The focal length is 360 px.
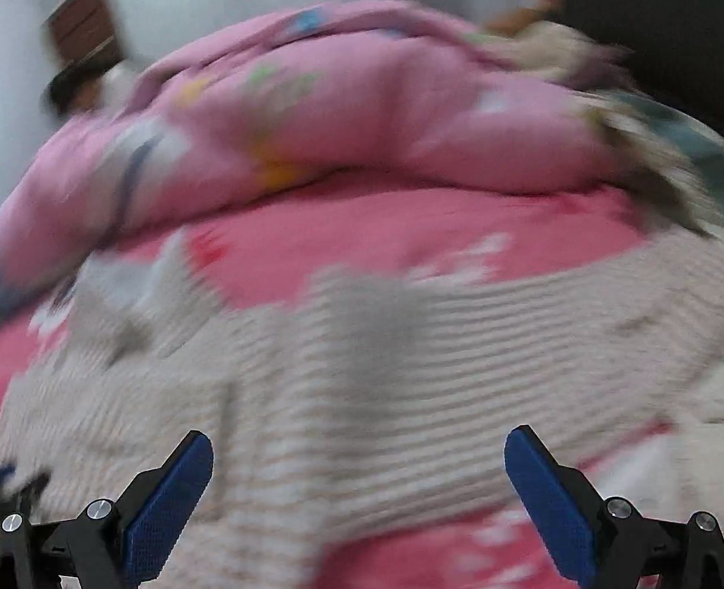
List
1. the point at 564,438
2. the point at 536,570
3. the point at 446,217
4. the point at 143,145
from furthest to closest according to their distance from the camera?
the point at 143,145
the point at 446,217
the point at 564,438
the point at 536,570

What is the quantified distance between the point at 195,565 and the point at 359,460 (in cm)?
11.9

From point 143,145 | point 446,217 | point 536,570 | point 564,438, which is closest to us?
point 536,570

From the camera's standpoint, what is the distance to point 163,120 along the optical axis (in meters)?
0.484

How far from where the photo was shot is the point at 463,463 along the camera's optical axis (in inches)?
6.95

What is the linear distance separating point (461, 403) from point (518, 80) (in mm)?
402

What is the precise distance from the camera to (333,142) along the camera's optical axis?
48.3 cm

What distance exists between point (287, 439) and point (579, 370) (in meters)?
0.189

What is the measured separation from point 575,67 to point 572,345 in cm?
54.0

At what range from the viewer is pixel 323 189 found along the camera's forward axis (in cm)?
49.6

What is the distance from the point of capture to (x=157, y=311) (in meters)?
0.347

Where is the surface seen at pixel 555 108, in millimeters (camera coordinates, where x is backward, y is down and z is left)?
(-344, -225, -225)

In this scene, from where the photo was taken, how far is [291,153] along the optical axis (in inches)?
19.90

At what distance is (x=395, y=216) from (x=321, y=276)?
0.123m

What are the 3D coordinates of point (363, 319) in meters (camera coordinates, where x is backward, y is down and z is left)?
(-0.268, 0.018, -0.001)

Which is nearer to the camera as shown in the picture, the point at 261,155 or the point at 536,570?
the point at 536,570

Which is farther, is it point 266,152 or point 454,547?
point 266,152

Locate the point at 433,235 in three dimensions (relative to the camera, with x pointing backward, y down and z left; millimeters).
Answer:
(-339, -57, -68)

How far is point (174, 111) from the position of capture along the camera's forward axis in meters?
0.488

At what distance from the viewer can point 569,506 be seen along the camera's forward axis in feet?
0.210

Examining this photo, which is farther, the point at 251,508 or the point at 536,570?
the point at 251,508

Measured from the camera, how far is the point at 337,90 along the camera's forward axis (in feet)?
1.367

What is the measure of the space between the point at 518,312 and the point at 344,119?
34.4cm
